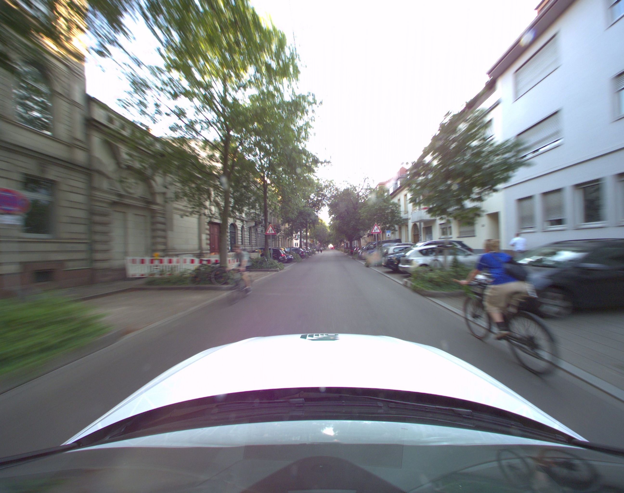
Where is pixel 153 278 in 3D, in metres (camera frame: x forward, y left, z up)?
(10.01, 6.96, -1.42)

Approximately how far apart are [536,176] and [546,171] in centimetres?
49

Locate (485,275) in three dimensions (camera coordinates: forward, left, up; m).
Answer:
(3.43, -2.49, -0.44)

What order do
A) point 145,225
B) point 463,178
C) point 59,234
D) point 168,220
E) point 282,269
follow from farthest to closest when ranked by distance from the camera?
point 282,269
point 168,220
point 145,225
point 59,234
point 463,178

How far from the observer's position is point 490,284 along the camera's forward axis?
136 inches

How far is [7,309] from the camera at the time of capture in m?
3.74

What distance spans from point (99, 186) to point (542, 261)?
16.4 metres

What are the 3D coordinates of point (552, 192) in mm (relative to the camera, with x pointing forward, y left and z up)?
(10168, -10301, 2244)

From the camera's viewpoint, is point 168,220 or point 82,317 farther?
point 168,220

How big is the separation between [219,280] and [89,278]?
556 centimetres

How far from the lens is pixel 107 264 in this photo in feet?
34.4

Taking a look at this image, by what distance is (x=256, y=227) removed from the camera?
102ft

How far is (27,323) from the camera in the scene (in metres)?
3.25

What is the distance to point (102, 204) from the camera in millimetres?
10447

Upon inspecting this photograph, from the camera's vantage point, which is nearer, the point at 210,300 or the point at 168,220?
the point at 210,300

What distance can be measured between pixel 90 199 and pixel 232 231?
50.3 ft

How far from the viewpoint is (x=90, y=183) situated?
10013mm

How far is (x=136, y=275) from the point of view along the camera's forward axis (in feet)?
36.5

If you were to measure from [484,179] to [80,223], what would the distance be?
15.4 meters

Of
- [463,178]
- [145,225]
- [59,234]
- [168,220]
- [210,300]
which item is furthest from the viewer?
[168,220]

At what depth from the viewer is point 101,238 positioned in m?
10.2

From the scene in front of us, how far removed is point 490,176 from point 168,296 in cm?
1164

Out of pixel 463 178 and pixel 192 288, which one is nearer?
pixel 463 178
